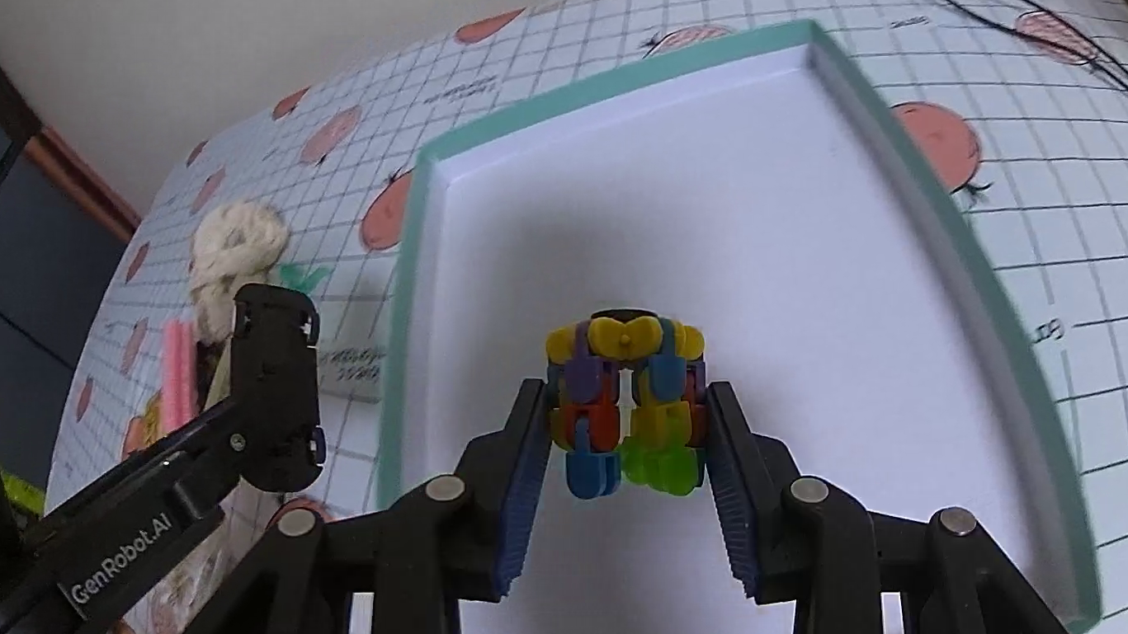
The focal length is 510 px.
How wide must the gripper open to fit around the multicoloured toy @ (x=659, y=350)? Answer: Approximately 1.3in
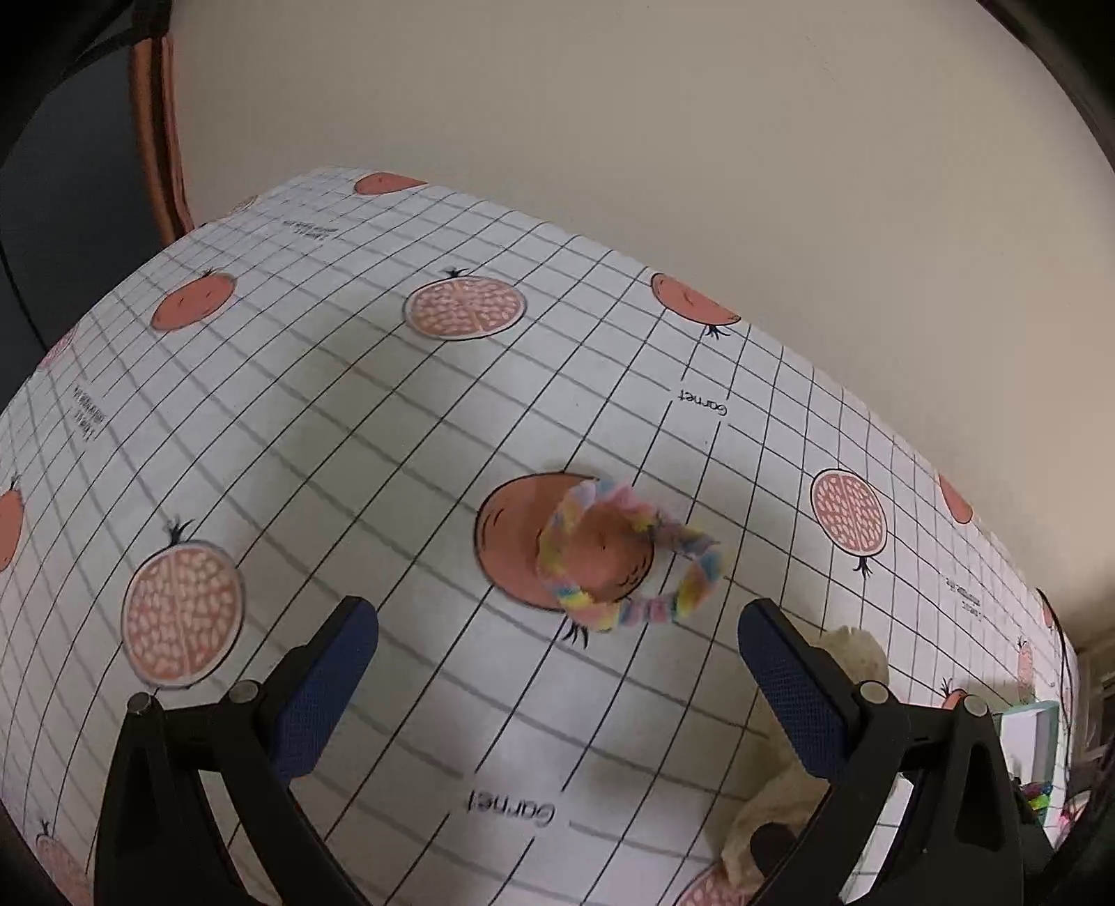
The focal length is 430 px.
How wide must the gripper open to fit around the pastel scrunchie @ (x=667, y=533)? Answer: Approximately 2.3in
